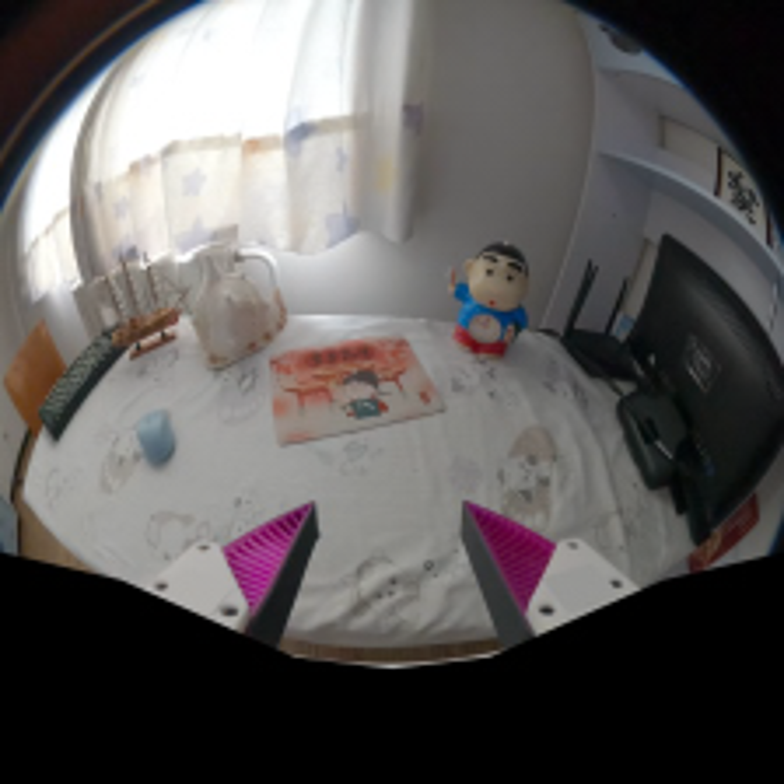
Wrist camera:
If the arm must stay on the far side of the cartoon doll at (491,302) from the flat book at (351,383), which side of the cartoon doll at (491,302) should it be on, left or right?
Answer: Right.
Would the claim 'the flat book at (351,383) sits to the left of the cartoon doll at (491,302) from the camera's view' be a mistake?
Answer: No.
